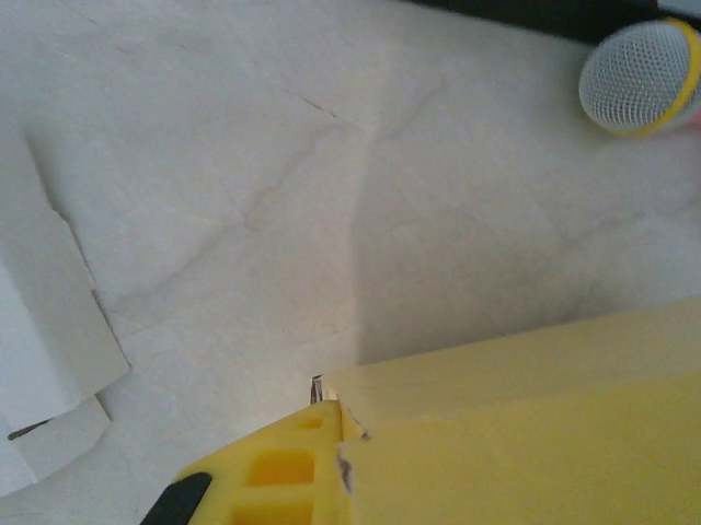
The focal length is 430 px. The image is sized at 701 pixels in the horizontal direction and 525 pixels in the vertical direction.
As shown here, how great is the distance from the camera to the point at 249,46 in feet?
0.682

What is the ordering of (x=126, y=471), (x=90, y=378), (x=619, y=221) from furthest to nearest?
(x=619, y=221)
(x=126, y=471)
(x=90, y=378)

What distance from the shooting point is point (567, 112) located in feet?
0.767

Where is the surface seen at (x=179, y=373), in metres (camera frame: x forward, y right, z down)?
(0.213, -0.082, 0.054)

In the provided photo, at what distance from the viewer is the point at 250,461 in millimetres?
68

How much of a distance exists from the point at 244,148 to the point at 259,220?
3.6 centimetres

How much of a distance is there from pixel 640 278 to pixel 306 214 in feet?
0.641

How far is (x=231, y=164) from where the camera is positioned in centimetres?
21.0

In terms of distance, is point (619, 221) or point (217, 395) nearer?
point (217, 395)

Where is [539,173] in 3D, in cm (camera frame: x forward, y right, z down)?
(23.3, 10.6, -4.9)

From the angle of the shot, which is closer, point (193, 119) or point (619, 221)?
point (193, 119)

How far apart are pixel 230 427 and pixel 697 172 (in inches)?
11.72

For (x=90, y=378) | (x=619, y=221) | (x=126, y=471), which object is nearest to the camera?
(x=90, y=378)

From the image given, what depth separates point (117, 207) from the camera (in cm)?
20.4

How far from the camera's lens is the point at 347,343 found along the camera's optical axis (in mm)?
224

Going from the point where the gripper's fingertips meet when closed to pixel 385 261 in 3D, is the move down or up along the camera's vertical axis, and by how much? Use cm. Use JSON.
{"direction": "up", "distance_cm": 3.6}

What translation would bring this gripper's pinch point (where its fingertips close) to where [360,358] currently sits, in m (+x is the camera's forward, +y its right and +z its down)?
(0.133, 0.008, 0.014)

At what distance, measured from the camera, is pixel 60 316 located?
18.7cm

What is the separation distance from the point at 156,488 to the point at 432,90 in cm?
24.7

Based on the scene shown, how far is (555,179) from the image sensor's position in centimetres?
23.5

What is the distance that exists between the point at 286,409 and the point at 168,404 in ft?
0.193

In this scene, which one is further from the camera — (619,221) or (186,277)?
(619,221)

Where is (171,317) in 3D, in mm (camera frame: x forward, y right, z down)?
(210, -85, 26)

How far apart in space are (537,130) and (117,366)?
24.7 cm

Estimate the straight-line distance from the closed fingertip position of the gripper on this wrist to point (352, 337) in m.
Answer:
0.131

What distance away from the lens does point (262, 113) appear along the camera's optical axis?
21.1 centimetres

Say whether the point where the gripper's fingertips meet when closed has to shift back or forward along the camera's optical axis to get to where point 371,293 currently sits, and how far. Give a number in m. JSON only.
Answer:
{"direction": "forward", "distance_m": 0.131}
